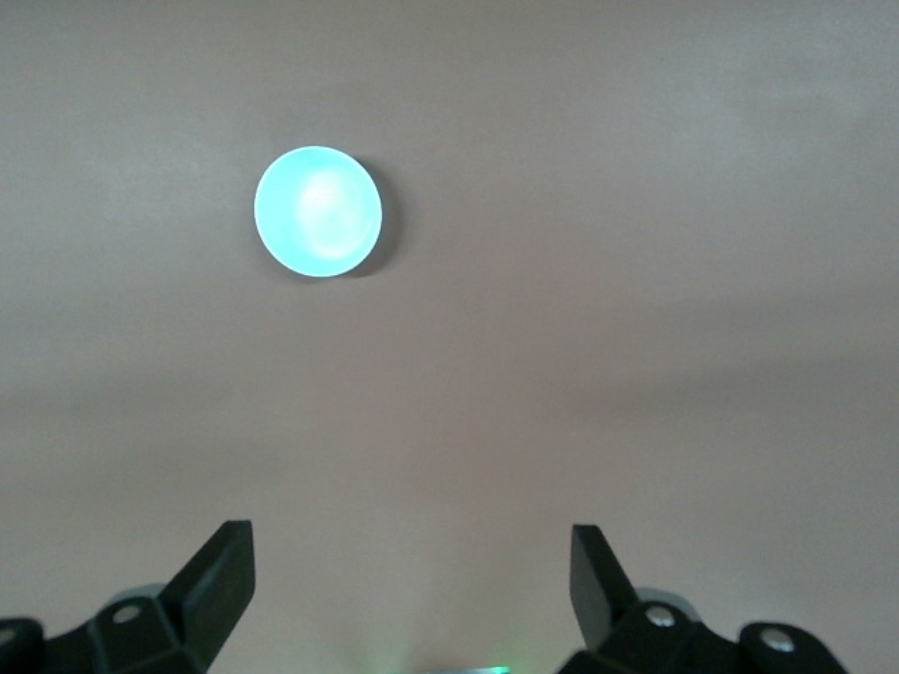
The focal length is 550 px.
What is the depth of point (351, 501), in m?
0.625
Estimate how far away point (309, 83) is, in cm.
52.2
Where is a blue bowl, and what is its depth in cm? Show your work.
Pixel: (319, 211)
Endpoints: (318, 146), (318, 277)
Apparent span = 277 - 146 = 131 px
Real span ≈ 12.4 cm
Depth = focal length · real span / apparent span = 550 · 12.4 / 131 = 52.1 cm
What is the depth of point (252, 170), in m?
0.541
